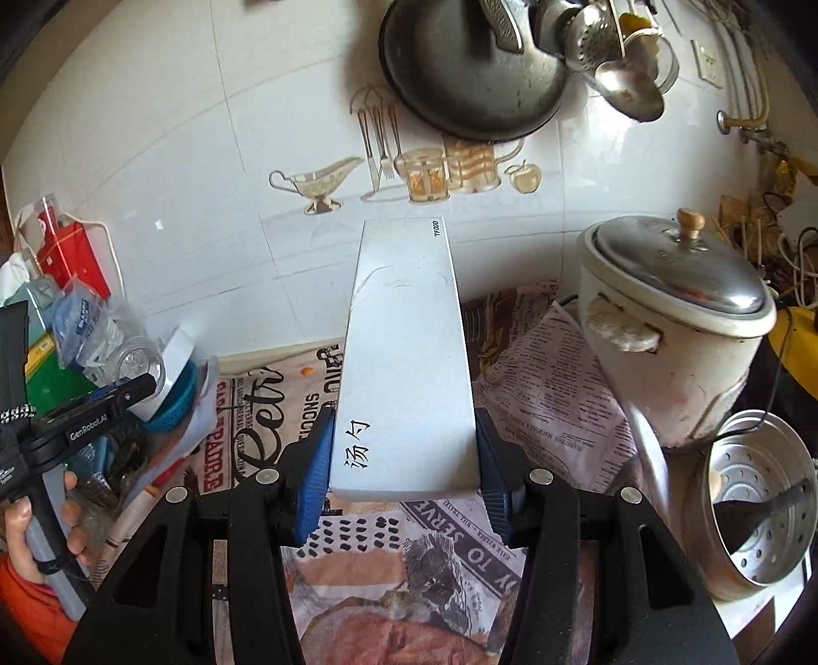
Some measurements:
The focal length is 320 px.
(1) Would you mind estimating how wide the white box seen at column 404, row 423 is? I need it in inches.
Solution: 1.9 inches
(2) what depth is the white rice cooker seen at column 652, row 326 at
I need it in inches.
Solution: 7.6 inches
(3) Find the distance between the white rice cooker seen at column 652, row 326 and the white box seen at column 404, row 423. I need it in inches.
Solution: 8.8 inches
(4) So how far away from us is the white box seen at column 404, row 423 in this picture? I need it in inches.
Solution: 4.2 inches
